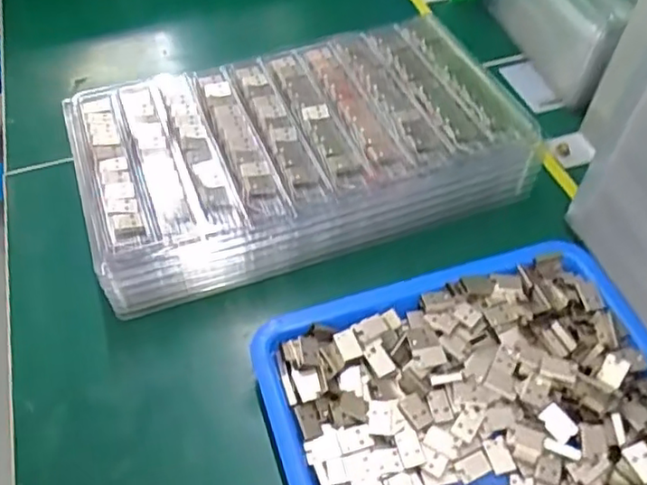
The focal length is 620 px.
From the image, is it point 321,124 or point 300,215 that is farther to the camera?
point 321,124

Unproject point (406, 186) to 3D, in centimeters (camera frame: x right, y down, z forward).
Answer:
(5.2, -3.5, 39.2)

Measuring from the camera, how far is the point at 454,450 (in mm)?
330

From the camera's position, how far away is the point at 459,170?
15.81 inches

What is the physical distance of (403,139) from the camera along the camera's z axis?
1.340 feet

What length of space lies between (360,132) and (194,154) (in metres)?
0.110

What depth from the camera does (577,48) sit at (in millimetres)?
489

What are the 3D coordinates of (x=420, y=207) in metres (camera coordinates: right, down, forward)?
(0.064, -0.023, 0.412)

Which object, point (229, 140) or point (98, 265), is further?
point (229, 140)

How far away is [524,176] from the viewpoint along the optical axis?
431 mm

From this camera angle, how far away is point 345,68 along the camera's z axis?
46.0 cm

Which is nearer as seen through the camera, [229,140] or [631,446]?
[631,446]

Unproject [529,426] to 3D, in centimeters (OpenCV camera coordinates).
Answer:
(10.8, 9.7, 33.3)

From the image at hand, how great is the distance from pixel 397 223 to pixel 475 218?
64 mm

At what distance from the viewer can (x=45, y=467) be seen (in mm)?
326

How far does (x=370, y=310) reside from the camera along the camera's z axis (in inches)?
14.55

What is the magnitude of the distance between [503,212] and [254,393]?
0.709ft

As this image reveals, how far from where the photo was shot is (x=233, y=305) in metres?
0.404

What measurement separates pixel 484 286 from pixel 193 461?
7.66 inches

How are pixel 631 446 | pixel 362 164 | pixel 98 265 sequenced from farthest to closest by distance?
pixel 362 164 > pixel 98 265 > pixel 631 446

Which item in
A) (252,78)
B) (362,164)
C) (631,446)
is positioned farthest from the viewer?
(252,78)

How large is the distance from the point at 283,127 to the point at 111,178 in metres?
0.117

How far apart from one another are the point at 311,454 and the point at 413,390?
68mm
